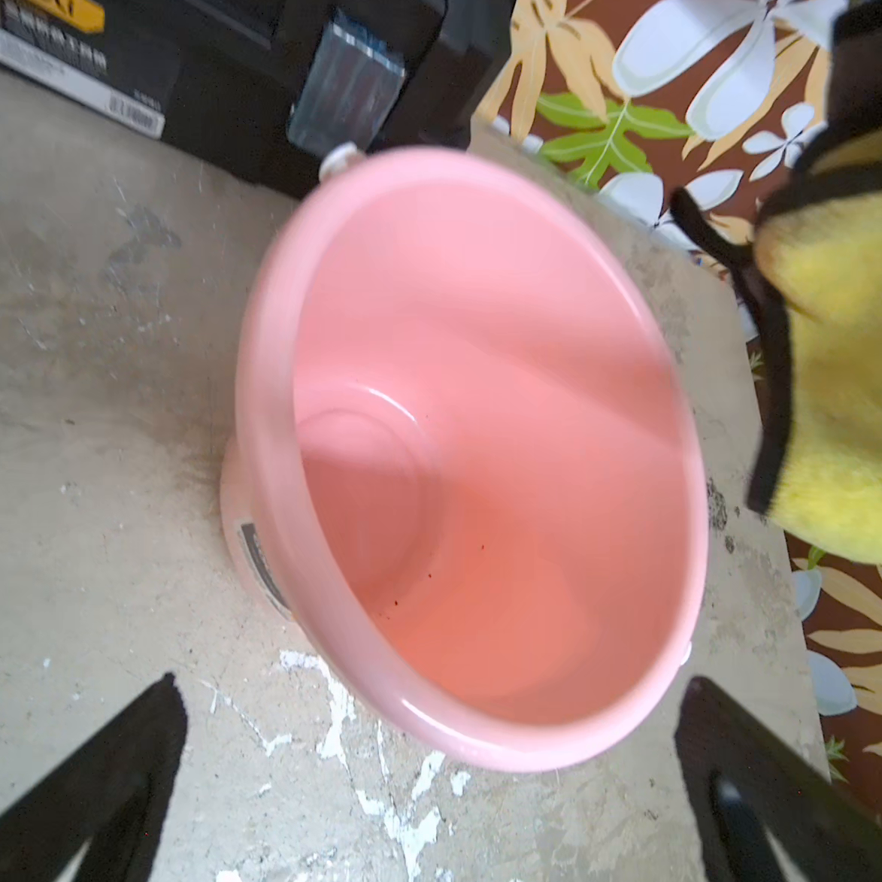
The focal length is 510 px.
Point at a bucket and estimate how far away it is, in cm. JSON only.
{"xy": [464, 485], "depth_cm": 32.9}
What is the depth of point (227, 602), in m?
0.28
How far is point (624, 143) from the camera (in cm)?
60.4
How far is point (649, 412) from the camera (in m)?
0.25
